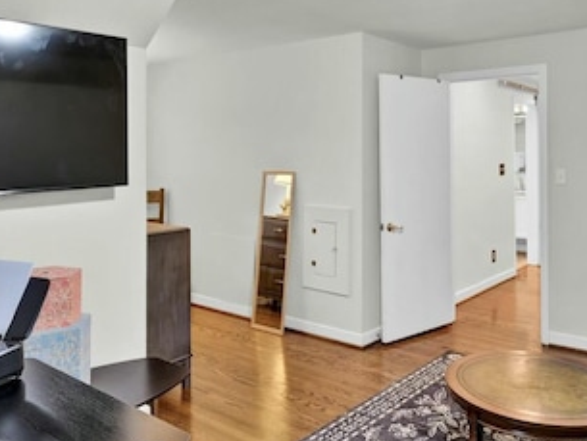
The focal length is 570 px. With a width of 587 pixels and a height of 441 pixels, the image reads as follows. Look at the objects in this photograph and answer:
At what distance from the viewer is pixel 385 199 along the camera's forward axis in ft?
13.9

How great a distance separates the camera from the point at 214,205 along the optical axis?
17.7ft

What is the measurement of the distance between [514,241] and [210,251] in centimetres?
352

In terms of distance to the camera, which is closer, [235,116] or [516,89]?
[235,116]

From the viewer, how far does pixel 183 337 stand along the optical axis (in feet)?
12.8

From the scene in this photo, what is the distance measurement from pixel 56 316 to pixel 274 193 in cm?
274

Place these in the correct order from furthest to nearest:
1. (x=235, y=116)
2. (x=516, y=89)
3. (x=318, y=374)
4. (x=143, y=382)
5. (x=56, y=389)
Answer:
1. (x=516, y=89)
2. (x=235, y=116)
3. (x=318, y=374)
4. (x=143, y=382)
5. (x=56, y=389)

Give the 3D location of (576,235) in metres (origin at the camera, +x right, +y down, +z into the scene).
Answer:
(2.07, 0.11, 4.00)

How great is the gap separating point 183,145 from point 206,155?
352 millimetres

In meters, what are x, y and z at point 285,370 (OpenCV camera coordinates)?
(-0.03, 0.98, 3.94)

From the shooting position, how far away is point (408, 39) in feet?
14.1

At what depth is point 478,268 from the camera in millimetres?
5747

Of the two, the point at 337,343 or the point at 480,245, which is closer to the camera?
the point at 337,343

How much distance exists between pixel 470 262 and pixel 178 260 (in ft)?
10.2

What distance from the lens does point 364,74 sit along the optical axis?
4.14m

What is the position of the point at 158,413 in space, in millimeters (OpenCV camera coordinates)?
(-718, 1031, 3335)

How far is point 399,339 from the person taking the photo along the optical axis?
4422 millimetres

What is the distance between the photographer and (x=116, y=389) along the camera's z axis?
2796 millimetres

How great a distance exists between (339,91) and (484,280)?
278 cm

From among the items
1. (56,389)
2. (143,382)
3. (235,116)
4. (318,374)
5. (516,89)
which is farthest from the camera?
(516,89)

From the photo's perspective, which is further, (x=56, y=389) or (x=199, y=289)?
(x=199, y=289)

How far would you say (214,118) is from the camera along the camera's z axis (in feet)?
17.4

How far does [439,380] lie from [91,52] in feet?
9.03
